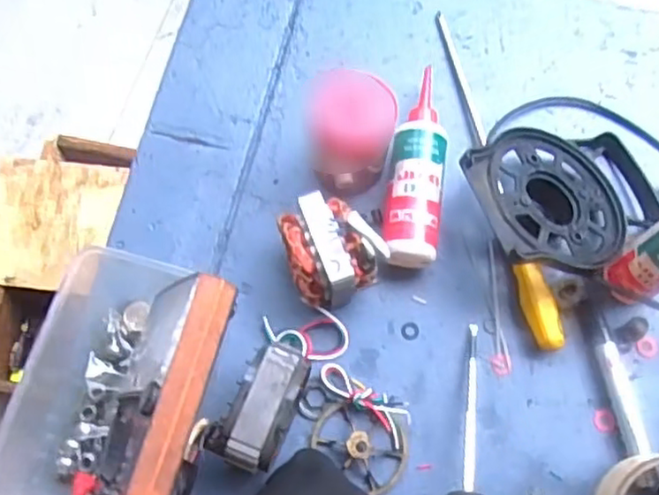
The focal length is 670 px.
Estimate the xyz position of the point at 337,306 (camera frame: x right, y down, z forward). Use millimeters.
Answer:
(6, 44, 508)

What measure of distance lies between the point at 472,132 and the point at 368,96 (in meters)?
0.131

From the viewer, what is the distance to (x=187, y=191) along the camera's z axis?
540 millimetres

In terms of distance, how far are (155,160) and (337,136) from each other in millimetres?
173

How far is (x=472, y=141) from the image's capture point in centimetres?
55.3

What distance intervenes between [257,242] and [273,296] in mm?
46

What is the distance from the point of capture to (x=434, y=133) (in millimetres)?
521

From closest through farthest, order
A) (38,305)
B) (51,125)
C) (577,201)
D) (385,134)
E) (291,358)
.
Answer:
(291,358)
(385,134)
(577,201)
(38,305)
(51,125)

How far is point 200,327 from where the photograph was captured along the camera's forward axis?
39.4cm

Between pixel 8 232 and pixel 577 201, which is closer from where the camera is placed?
pixel 577 201

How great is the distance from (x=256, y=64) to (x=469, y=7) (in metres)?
0.195

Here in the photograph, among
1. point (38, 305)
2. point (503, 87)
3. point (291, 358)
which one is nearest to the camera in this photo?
point (291, 358)

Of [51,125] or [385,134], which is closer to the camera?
[385,134]

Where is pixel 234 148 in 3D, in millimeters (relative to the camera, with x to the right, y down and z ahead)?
(-78, -82, 550)

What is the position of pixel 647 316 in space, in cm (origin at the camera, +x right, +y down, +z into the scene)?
(24.3, 5.2, 51.2)

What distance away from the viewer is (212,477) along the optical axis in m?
0.474

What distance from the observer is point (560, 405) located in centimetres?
49.0

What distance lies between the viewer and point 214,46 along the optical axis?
57.8 centimetres

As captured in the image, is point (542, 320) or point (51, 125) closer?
point (542, 320)

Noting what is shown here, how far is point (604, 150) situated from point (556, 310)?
15.2 cm

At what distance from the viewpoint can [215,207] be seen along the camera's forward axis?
0.536 metres

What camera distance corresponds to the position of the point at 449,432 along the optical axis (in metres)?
0.486

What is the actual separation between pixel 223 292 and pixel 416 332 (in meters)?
0.169
